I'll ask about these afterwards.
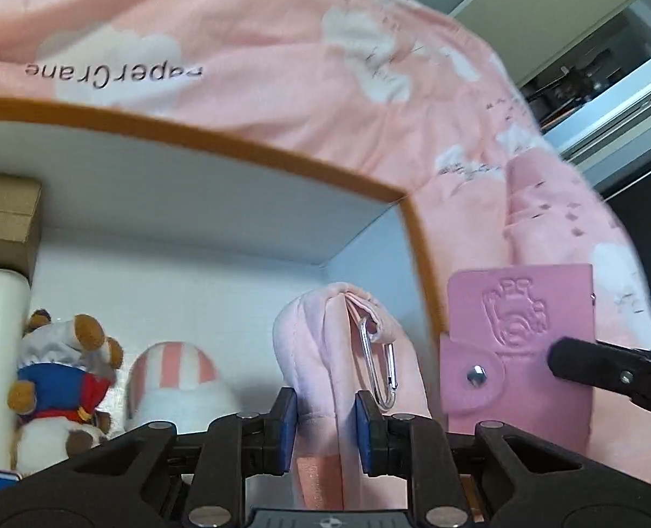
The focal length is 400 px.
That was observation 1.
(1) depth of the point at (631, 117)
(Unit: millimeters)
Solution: 2345mm.
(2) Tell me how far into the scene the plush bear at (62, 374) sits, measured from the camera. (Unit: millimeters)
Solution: 157mm.
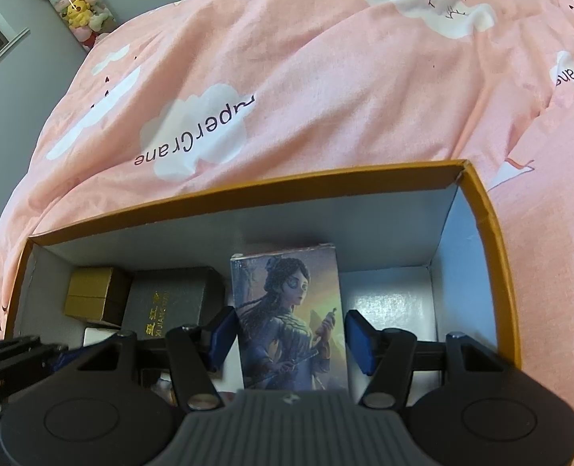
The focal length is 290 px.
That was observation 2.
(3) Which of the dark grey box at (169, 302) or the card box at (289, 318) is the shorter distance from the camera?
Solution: The card box.
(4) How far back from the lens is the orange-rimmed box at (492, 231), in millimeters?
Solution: 85mm.
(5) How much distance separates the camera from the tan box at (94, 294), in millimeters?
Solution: 195mm.
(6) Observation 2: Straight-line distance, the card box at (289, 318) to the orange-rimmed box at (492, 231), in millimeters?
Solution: 93mm.
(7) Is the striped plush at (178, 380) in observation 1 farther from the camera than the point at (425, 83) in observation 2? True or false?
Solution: False.
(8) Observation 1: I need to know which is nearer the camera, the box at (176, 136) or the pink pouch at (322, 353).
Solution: The pink pouch.
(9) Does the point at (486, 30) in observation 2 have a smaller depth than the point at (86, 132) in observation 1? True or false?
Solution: False.
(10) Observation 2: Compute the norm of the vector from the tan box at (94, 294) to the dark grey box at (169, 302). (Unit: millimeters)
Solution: 68mm.
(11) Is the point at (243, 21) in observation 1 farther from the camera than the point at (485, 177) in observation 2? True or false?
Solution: True.
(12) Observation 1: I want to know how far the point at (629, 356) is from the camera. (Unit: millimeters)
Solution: 154mm.
